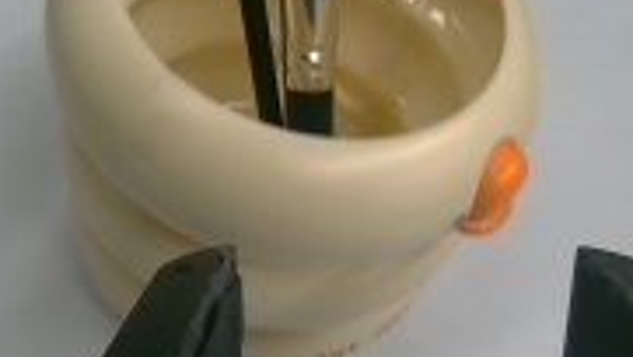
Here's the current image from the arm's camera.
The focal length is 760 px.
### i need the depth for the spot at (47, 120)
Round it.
24 cm.

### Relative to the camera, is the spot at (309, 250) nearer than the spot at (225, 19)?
Yes.

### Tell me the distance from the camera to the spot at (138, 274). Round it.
It's 17 cm away.

